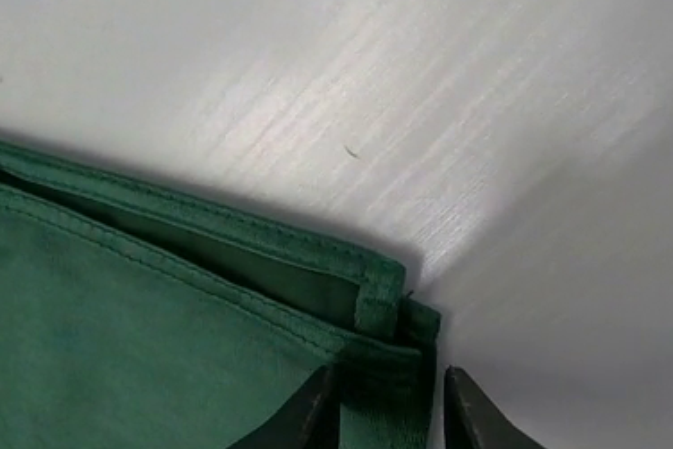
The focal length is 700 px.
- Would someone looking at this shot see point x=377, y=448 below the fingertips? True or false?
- True
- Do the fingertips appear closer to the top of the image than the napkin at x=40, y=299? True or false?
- False
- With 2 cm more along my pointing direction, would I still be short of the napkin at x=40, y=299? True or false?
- True
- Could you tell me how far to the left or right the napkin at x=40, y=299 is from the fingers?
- Left 3.6 in
